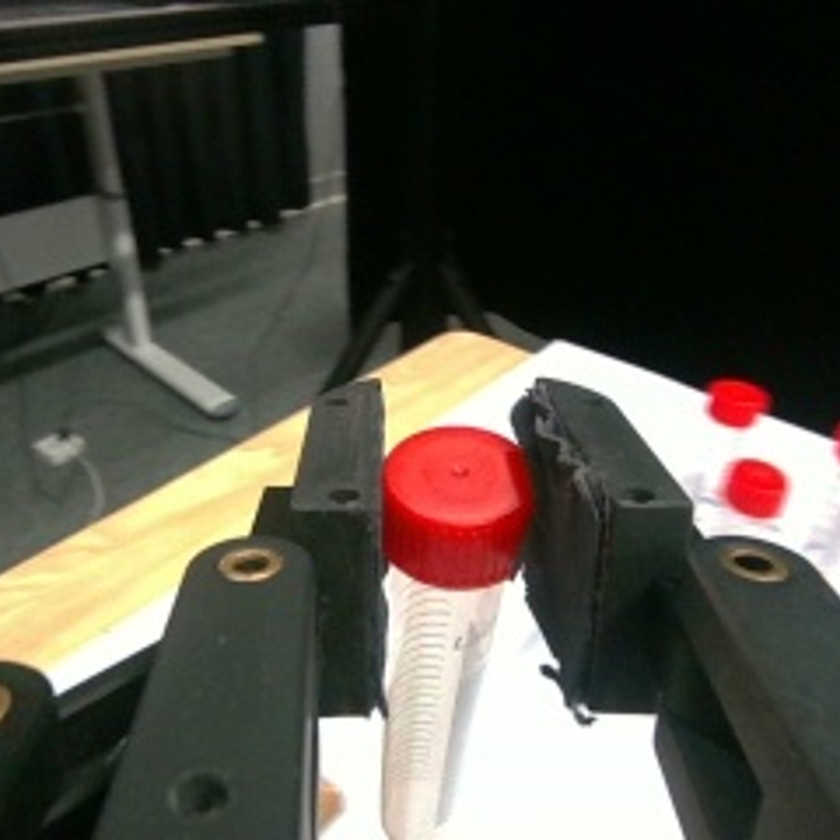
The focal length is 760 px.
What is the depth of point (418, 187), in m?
1.429
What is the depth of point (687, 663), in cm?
7.0
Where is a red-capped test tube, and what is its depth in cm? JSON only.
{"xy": [460, 505], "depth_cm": 8.5}
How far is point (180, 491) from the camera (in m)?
0.477
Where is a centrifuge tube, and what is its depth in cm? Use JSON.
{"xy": [754, 491], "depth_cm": 25.2}
